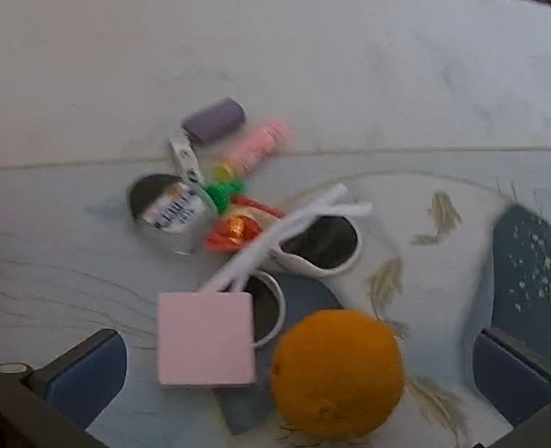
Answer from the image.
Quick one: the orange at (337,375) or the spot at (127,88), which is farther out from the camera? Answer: The spot at (127,88), by depth.
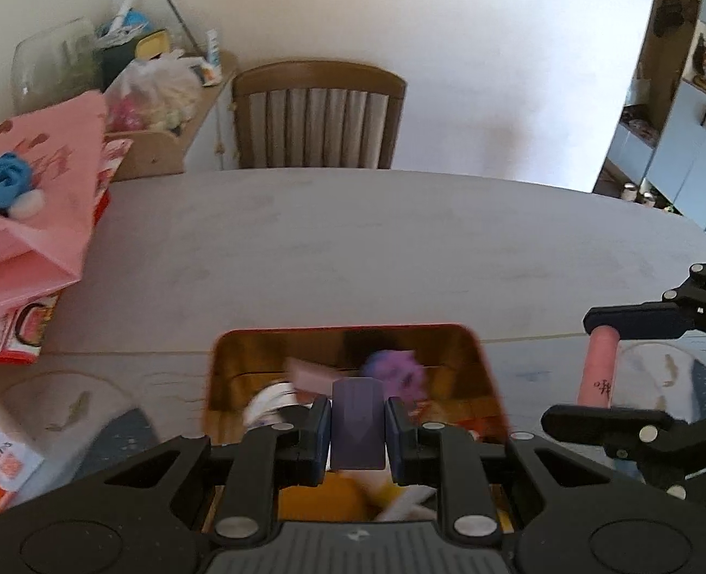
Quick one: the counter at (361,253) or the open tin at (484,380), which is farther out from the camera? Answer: The counter, by depth.
